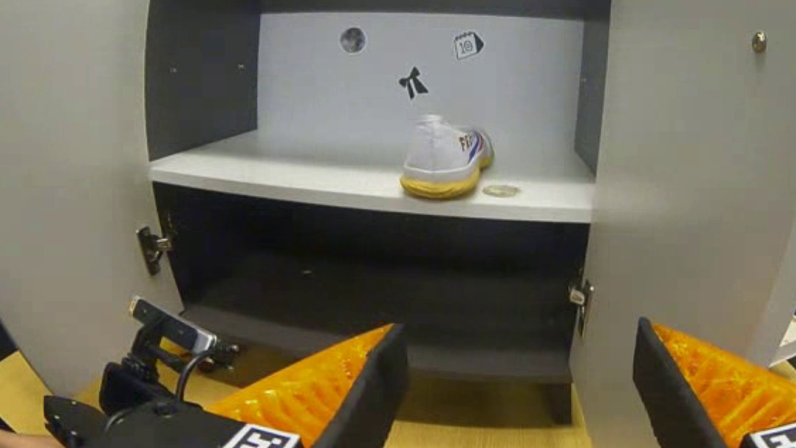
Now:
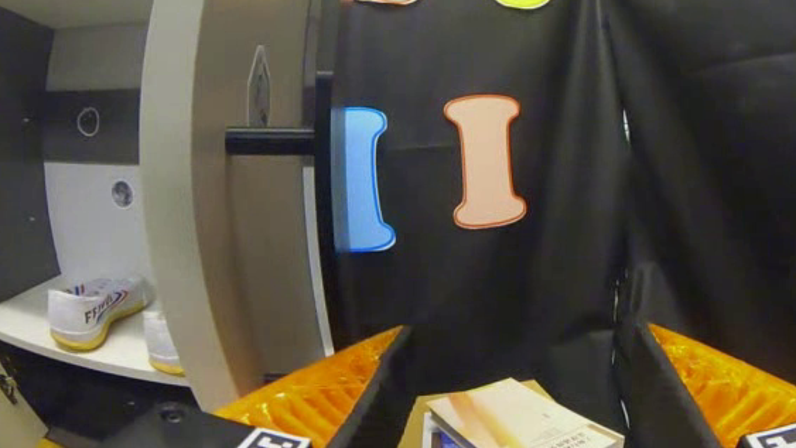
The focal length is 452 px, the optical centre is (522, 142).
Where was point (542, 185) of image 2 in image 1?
hidden
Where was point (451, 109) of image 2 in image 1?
hidden
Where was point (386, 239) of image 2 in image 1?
hidden
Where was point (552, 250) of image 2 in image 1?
hidden
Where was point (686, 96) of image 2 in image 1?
out of view
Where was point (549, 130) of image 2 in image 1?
hidden
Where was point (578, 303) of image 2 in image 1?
hidden
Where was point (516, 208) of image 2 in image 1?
hidden
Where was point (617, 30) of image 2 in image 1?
out of view
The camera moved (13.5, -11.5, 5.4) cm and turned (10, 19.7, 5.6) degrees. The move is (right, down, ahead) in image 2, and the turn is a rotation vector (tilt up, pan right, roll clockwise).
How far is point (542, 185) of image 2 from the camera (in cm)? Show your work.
Match in image 1: hidden, so can't triangulate
Depth by eye ≈ 104.5 cm
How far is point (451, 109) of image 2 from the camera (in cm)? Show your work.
Match in image 1: hidden, so can't triangulate
Depth by eye ≈ 96.9 cm
